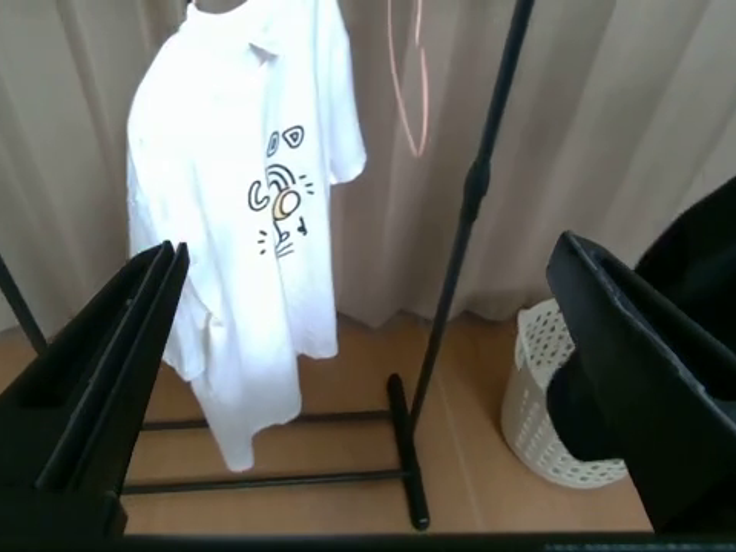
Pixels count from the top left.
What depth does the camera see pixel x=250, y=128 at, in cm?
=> 59.9 cm
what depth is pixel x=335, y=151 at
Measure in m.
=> 0.769 m
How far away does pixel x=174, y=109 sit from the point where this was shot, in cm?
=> 49.4 cm
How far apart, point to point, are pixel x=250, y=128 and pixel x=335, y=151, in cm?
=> 19.3 cm
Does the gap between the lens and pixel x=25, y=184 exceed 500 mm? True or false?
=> true
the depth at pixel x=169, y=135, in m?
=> 0.503 m
